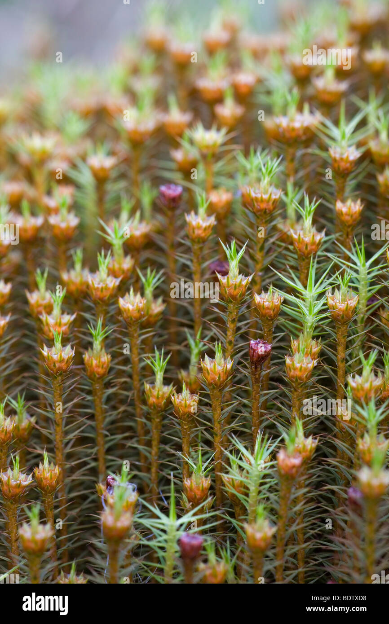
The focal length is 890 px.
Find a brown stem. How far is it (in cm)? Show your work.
Position in the image: (60, 454)
Opposite edges: (57, 377), (65, 561)
Apparent size = sqrt((65 - 57)^2 + (561 - 377)^2) = 184 px
Physical size: about 3.1 cm
Distance from the camera = focal length * physical size / apparent size = 890 * 3.1 / 184 = 15.0 cm
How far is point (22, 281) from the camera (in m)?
0.175
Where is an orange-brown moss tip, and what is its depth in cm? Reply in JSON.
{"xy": [35, 534], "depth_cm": 13.2}
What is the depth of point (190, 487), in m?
0.138
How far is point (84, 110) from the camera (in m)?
0.202
